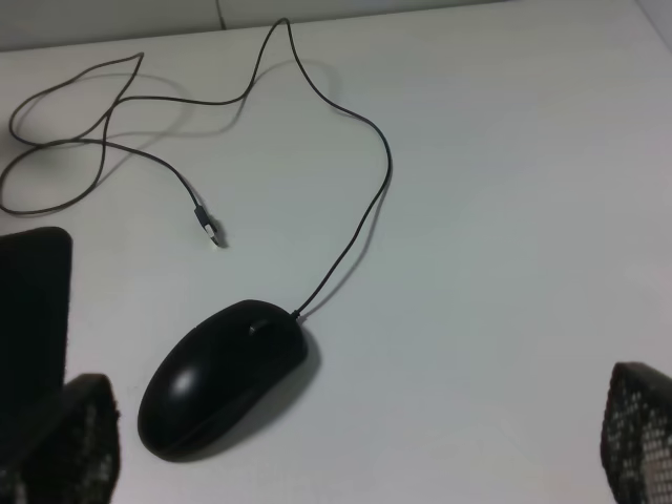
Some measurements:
Query: Is the black mouse wider than 1.1 in across?
Result: Yes
Query: If the robot picked up the small plug, which way would it have to carry it in the image to reach the black mouse, down or up?
Result: down
